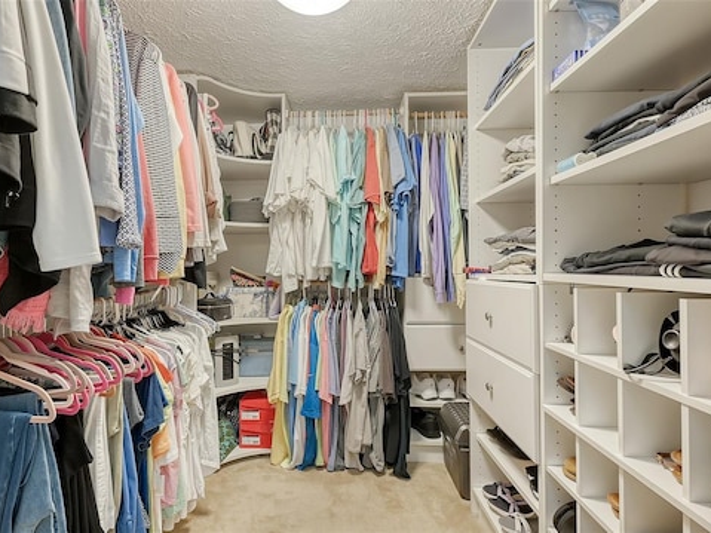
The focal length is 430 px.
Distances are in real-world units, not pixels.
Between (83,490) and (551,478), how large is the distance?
1.31 metres

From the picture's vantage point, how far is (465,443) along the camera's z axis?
6.95 feet

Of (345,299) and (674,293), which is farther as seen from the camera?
(345,299)

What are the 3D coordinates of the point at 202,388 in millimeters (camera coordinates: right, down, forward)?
(-651, 515, 1760)

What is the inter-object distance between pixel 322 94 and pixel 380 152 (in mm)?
541

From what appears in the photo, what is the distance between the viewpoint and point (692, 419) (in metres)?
0.86

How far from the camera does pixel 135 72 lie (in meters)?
1.21

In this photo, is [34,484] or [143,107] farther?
[143,107]

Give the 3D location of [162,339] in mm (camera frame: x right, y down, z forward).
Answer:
(-727, 272, 1545)

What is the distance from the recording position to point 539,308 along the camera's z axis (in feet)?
4.59

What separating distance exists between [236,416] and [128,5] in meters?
2.17

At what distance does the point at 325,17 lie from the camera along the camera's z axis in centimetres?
182

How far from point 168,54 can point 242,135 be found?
0.57 metres

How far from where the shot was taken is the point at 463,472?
6.94 feet

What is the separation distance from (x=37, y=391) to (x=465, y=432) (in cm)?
182

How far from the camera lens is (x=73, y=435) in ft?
3.14

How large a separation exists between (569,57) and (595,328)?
767mm

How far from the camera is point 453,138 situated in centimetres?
244

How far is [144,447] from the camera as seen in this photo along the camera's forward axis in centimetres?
132

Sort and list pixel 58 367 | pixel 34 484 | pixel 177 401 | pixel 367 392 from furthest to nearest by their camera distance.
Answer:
pixel 367 392
pixel 177 401
pixel 58 367
pixel 34 484

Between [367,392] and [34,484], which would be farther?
[367,392]

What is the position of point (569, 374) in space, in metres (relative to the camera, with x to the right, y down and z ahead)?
(0.65, 0.34, 1.40)

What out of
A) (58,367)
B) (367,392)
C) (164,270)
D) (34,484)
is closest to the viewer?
(34,484)
